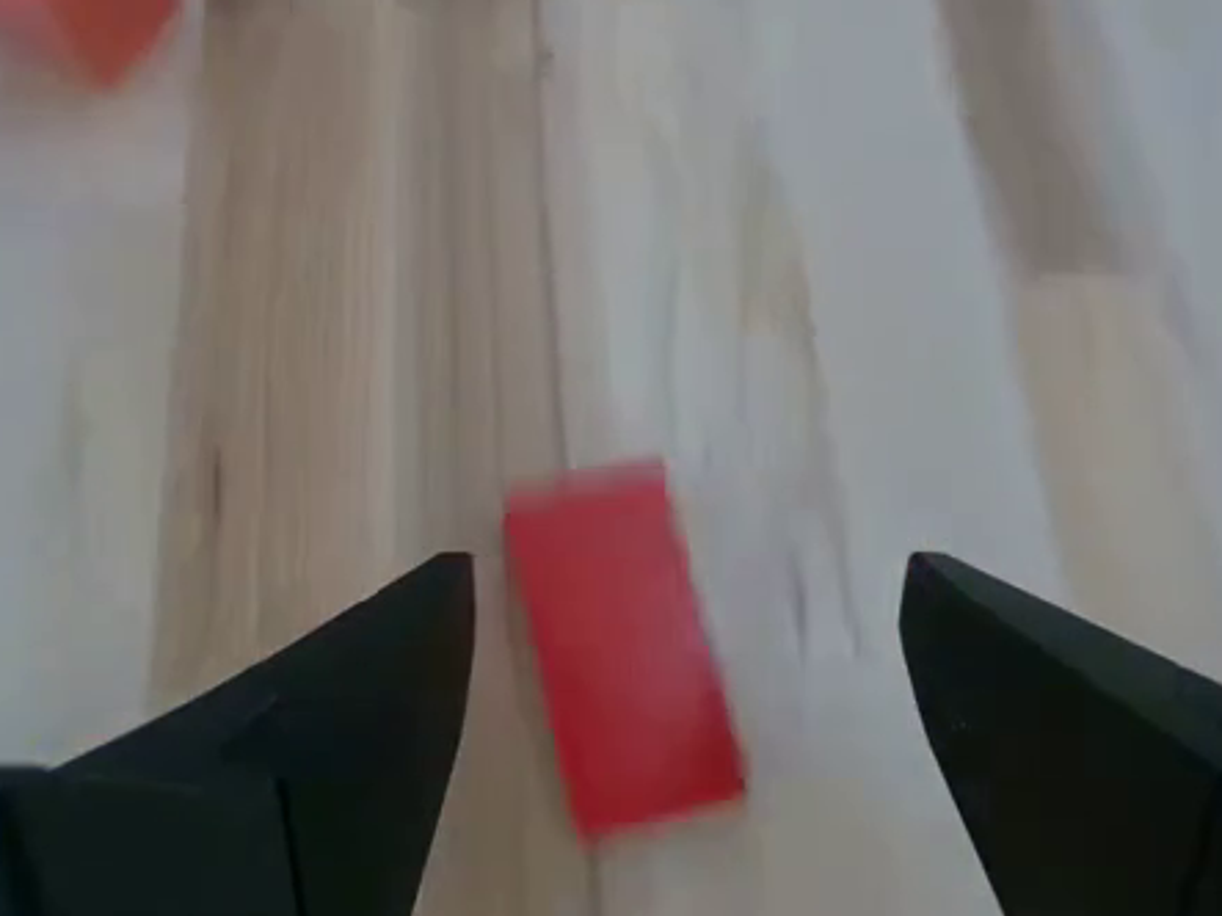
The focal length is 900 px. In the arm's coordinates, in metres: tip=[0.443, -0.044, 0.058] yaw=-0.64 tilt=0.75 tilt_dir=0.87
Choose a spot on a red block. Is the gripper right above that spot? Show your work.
Red block: at (594, 544)
Spot straight below the gripper: (658, 654)
Offset right in the picture ~ -0.011 m
Offset up in the picture ~ 0.018 m
Picture right, in the arm's axes = (cos(yaw), sin(yaw)) = (cos(-0.64), sin(-0.64)) = (0.802, -0.597)
Picture up, in the arm's axes = (-sin(yaw), cos(yaw)) = (0.597, 0.802)
Move = offset right * picture right + offset up * picture up = -0.011 * (0.802, -0.597) + 0.018 * (0.597, 0.802) = (0.002, 0.021) m
Goal = tip + move = (0.443, -0.044) + (0.002, 0.021) = (0.445, -0.023) m
Length of the move = sqrt(0.002**2 + 0.021**2) = 0.021 m
Lined up (within 0.02 m)? 0.021 >= 0.02, so no
